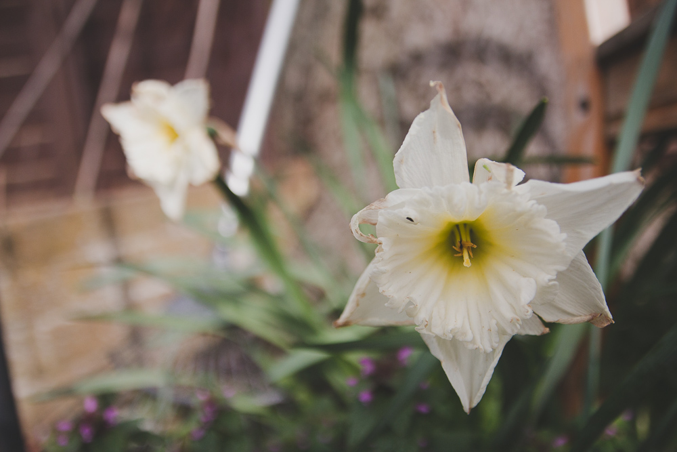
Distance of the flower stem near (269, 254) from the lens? 9.4 inches
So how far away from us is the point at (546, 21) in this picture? 12.1 inches
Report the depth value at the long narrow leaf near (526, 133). 6.4 inches
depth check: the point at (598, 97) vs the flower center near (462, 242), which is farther The point at (598, 97)
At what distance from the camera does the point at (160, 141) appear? 10.6 inches
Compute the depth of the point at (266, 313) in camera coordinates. 10.2 inches
